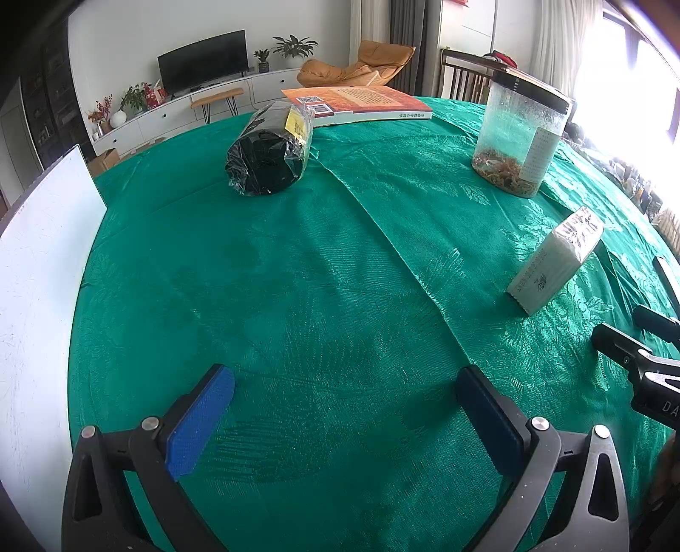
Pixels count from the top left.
the point at (203,459) z distance from camera:
82 millimeters
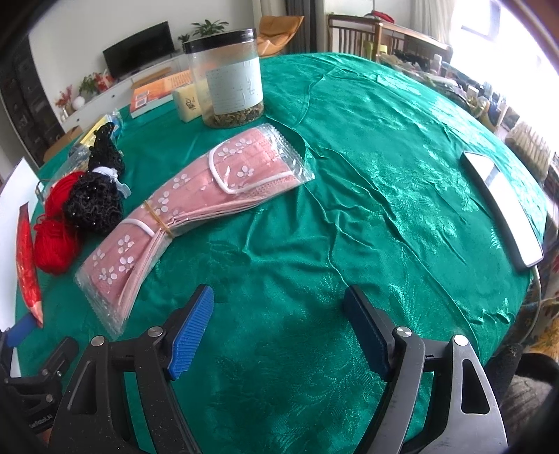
the point at (330,206) z distance from camera:
155 millimeters
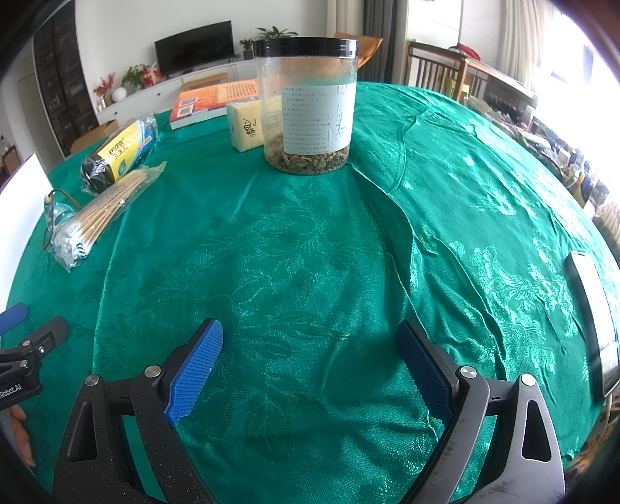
the point at (422,229) z distance from camera:
157 millimeters
